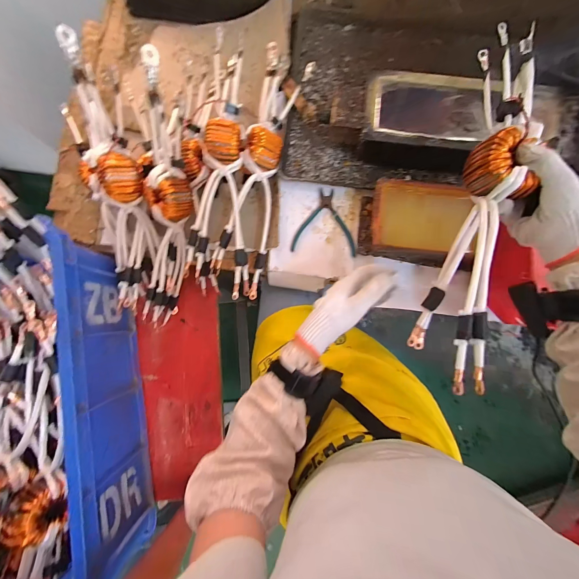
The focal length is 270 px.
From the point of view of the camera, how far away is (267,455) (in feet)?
1.066

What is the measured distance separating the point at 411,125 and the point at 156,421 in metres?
1.396

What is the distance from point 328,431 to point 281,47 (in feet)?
2.418

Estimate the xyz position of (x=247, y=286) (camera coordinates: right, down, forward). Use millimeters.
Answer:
(-82, -5, 532)

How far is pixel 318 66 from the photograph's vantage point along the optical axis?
595 millimetres

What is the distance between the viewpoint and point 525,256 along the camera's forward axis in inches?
15.68

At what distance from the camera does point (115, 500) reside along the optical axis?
473mm

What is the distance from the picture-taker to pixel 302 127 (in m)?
0.571

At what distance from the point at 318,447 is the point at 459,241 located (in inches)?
14.33

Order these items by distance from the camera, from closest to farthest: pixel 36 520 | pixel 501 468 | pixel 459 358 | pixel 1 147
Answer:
pixel 459 358, pixel 36 520, pixel 1 147, pixel 501 468

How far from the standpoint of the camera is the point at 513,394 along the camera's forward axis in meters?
1.379

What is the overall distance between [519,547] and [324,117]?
2.025ft

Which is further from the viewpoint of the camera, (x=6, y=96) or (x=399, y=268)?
(x=6, y=96)

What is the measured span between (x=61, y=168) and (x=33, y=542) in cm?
66.2

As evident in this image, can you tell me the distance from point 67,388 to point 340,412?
415 mm

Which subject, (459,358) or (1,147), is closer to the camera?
(459,358)

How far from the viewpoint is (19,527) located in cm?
36.9

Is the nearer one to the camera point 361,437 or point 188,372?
point 361,437

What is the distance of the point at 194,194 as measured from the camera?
0.512 metres

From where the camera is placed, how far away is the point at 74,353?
412 mm

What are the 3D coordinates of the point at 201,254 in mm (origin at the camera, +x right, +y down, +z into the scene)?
(-167, -66, 509)

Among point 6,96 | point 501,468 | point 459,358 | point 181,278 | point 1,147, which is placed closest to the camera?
point 459,358

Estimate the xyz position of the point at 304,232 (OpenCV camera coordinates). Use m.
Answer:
(0.031, -0.116, 0.549)
